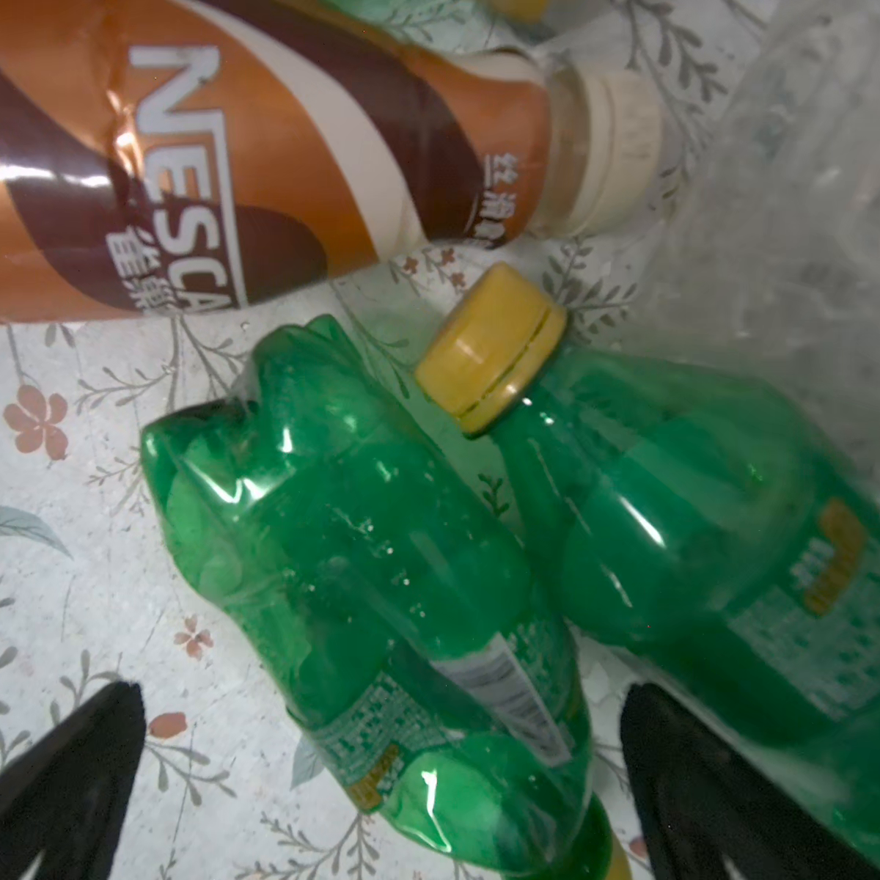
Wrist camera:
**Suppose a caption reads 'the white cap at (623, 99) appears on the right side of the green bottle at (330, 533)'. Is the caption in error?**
No

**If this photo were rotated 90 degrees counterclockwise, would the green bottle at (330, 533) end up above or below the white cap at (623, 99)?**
Below

